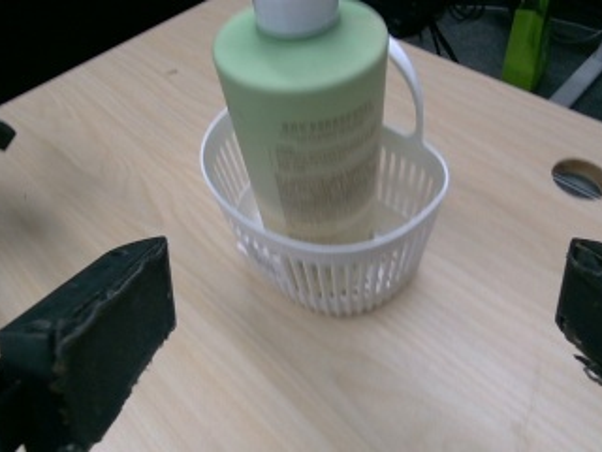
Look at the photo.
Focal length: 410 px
Estimate the distance between the camera and the green pump bottle at column 303, row 113. Measure in centimetres.
~17.2cm
Estimate the distance between the camera and the small white slatted basket at column 345, row 270. Measure in centimetres.
~23.8cm
Estimate the distance between the camera and the point at column 595, row 113. Measure in centimetres.
~124.1cm
Estimate the distance between the camera and the point at column 416, row 228. Measure in centimetres.
~22.2cm
Estimate the distance between the camera and the point at column 548, row 230. Measure in centimetres.
~32.2cm
Estimate the distance between the camera and the point at column 38, row 63. Measure in centimetres.
~112.9cm
For this photo, is the point at column 495, row 206 or the point at column 493, row 345 closer to the camera?
the point at column 493, row 345
Tell me the distance from the camera to the point at column 102, row 313. Measure in centimetres.
~6.5cm
